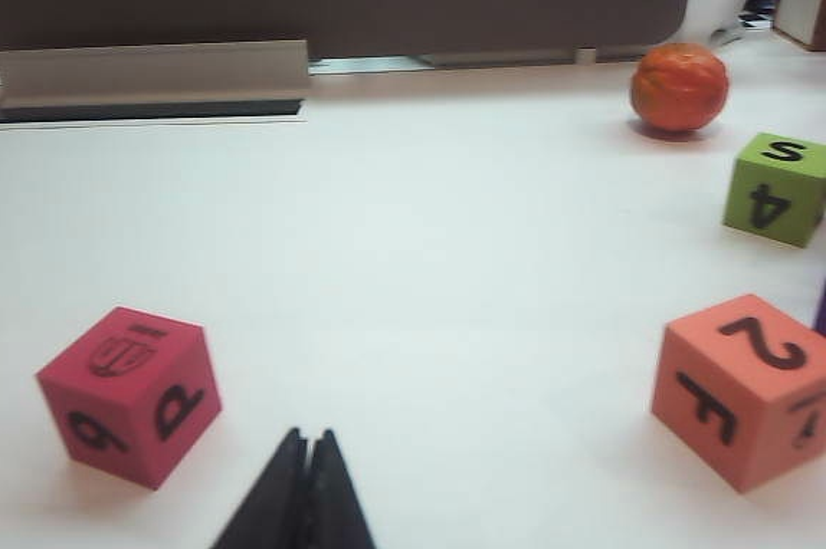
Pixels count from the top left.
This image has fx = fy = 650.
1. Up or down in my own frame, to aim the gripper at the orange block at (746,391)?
down
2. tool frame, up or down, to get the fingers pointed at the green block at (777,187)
down
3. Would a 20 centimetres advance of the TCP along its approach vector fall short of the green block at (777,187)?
yes
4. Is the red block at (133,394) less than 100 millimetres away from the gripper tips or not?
no
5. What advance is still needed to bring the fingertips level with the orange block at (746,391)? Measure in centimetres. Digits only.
11.4
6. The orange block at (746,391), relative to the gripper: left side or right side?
right
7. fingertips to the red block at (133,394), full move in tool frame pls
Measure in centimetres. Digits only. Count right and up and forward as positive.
[-9.0, -12.1, 11.9]
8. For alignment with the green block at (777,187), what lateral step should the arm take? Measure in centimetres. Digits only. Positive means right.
25.2
